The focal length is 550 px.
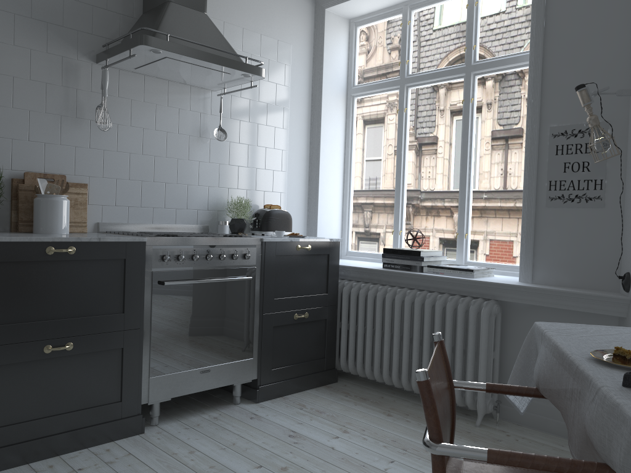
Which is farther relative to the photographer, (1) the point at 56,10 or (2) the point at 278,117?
(2) the point at 278,117

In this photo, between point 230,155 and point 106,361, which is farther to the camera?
point 230,155

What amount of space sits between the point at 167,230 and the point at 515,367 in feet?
8.07

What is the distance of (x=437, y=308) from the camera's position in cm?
335

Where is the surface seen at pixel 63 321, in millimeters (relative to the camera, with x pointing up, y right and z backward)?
(-402, -1186, -2575)

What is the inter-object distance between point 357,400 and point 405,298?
0.73m

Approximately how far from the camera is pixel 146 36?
112 inches

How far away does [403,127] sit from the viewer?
4.24 metres

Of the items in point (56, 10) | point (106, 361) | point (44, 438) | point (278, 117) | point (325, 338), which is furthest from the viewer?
point (278, 117)

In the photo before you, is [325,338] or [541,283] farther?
[325,338]

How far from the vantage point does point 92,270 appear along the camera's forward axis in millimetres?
2669

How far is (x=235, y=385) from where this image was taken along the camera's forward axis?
3.37m

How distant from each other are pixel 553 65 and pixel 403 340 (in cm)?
187

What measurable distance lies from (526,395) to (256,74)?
2.51m

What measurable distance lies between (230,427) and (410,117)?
8.59 ft

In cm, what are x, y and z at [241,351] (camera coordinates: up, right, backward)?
(-70, -45, -332)

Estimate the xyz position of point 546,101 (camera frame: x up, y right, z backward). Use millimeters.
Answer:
(771, 1322, -3130)

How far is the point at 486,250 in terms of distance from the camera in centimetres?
377

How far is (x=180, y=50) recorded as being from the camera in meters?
2.99

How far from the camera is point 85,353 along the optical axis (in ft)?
8.74

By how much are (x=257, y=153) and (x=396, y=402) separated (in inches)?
80.3

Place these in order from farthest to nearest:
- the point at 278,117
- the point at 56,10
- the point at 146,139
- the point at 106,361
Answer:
the point at 278,117
the point at 146,139
the point at 56,10
the point at 106,361

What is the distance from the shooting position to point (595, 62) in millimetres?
2944
